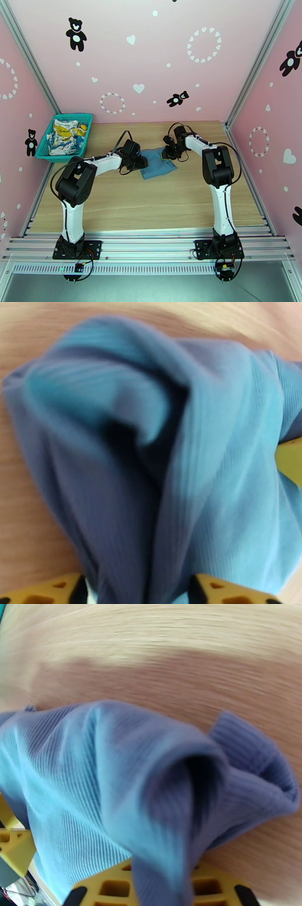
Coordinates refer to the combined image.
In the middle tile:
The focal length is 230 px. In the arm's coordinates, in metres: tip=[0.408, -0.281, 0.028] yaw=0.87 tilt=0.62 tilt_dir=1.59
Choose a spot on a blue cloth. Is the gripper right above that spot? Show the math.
Blue cloth: at (169, 465)
Where the gripper would land: (140, 583)
Offset right in the picture ≈ 0.007 m
Offset up in the picture ≈ 0.050 m
Picture right, in the arm's axes = (cos(yaw), sin(yaw)) = (cos(0.87), sin(0.87)) = (0.645, 0.764)
Picture up, in the arm's axes = (-sin(yaw), cos(yaw)) = (-0.764, 0.645)
Move = offset right * picture right + offset up * picture up = 0.007 * (0.645, 0.764) + 0.050 * (-0.764, 0.645) = (-0.034, 0.038) m
New position = tip + move = (0.408, -0.281) + (-0.034, 0.038) = (0.374, -0.243) m
Distance to move = sqrt((-0.034)^2 + 0.038^2) = 0.051 m
Lined up (within 0.02 m)? 0.051 >= 0.02, so no
